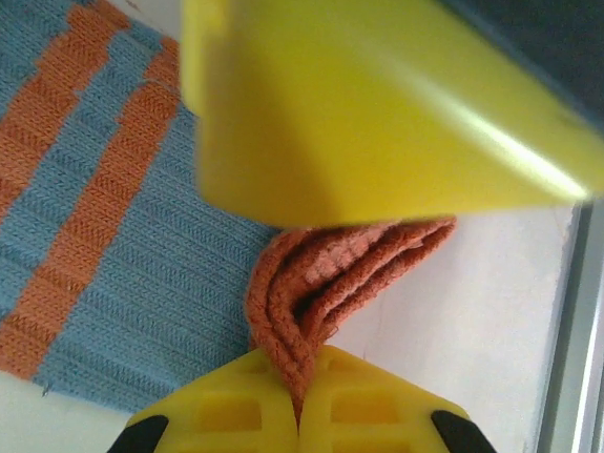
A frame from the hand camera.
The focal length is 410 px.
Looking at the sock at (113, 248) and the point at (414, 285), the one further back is the point at (414, 285).
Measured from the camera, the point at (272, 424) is 6.1 cm away.
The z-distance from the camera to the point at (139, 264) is 10.2 cm.
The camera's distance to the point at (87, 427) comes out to 9.6 cm.
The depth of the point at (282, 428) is 6.1 cm.
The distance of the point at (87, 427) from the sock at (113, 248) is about 4.2 cm.
